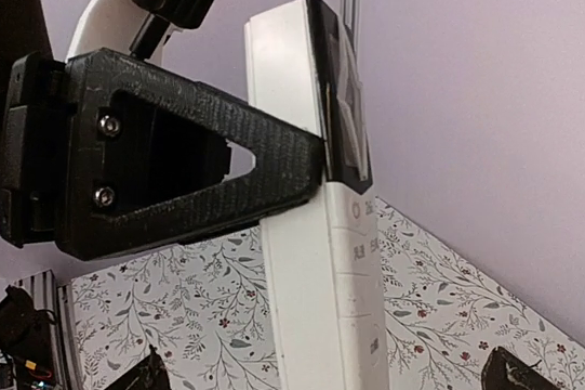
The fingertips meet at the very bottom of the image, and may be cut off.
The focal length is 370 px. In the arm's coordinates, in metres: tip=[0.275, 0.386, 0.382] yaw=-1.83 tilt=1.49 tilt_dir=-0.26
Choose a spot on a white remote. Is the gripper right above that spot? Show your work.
White remote: at (320, 244)
Where the gripper would land: (325, 376)
Gap right in the picture ≈ -0.002 m
Gap up in the picture ≈ 0.015 m
Picture right, in the arm's axes = (cos(yaw), sin(yaw)) = (cos(-1.83), sin(-1.83)) = (-0.256, -0.967)
Picture up, in the arm's axes = (-sin(yaw), cos(yaw)) = (0.967, -0.256)
Move = gap right × picture right + gap up × picture up = -0.002 × (-0.256, -0.967) + 0.015 × (0.967, -0.256) = (0.015, -0.002) m
Goal = tip + move = (0.275, 0.386) + (0.015, -0.002) = (0.290, 0.384) m
Distance to move = √(0.015² + (-0.002)²) = 0.015 m
Lined up (within 0.02 m)? 0.015 < 0.02, so yes
